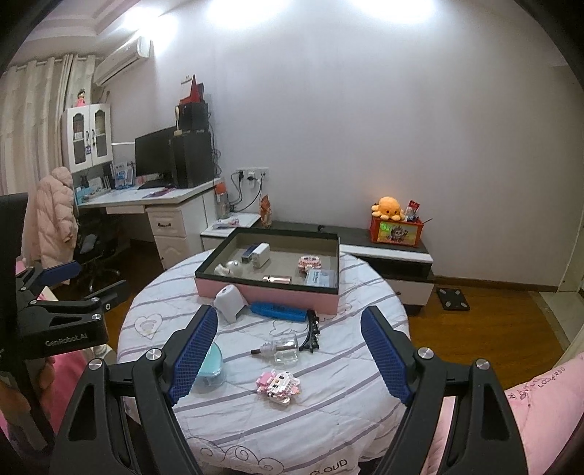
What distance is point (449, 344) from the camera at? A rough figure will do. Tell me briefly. The z-distance from the camera to point (449, 344) is 101cm.
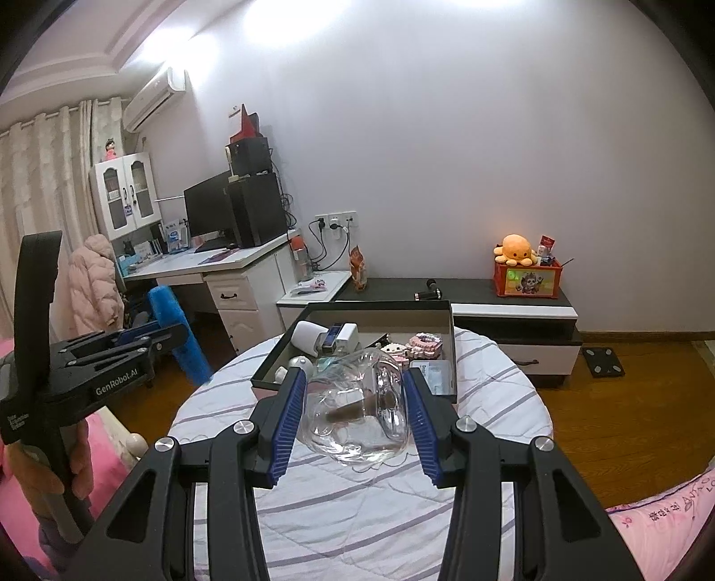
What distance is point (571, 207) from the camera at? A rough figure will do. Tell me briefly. The z-distance from the camera to point (571, 207) is 100cm.
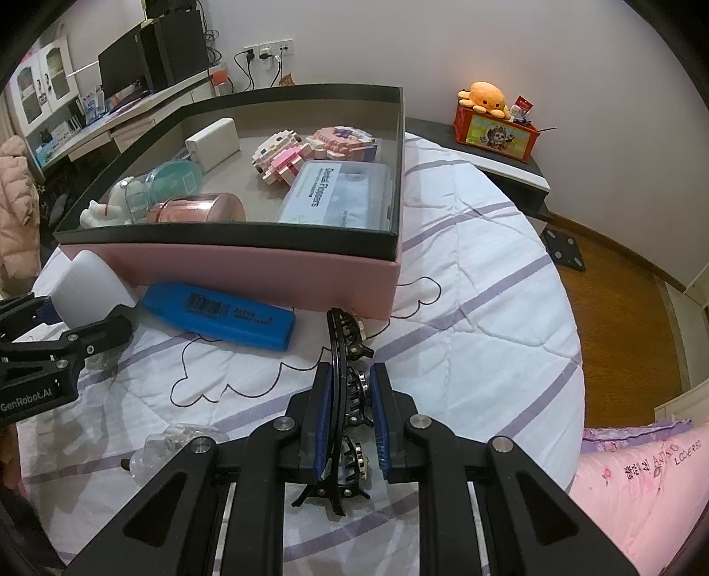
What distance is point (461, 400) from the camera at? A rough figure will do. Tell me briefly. The z-distance from the camera to point (461, 400) is 12cm.
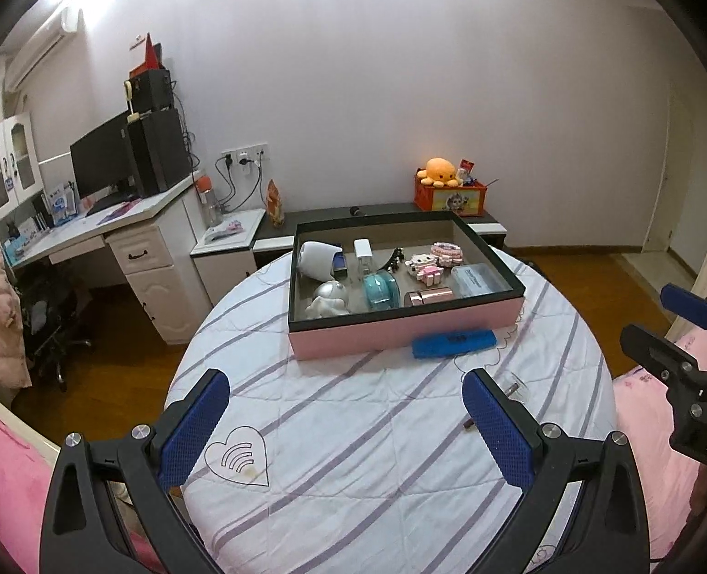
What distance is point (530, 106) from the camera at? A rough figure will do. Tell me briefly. The z-distance from the camera to point (530, 106) is 113cm.
